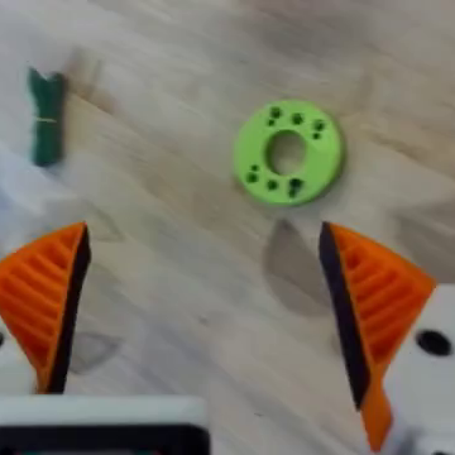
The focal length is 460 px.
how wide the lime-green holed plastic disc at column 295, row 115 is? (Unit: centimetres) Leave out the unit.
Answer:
9.0
